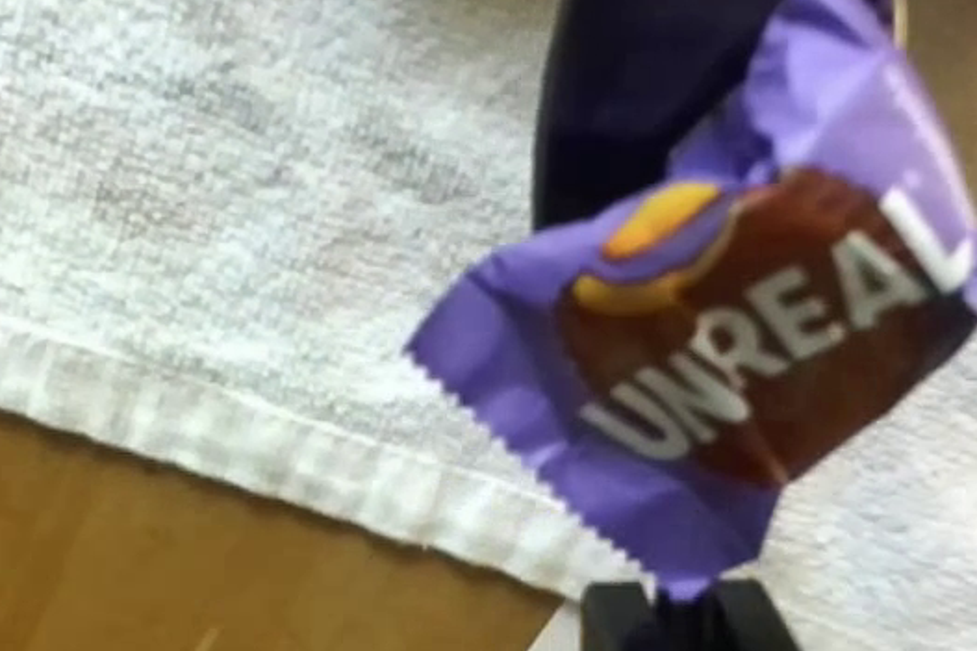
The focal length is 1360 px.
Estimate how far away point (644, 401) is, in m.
0.14
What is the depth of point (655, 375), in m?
0.14
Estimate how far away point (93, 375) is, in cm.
23.6
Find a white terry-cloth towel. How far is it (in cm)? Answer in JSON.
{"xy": [49, 102], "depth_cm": 22.2}
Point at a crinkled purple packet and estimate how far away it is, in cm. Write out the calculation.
Position in the image: (675, 344)
Opposite edges: (547, 483), (935, 116)
Size in the image = √((935 − 547)² + (483 − 116)²) = 534 px
True size ≈ 5.3 cm
Distance = focal length × true size / size in the image = 1360 × 5.3 / 534 = 13.5 cm
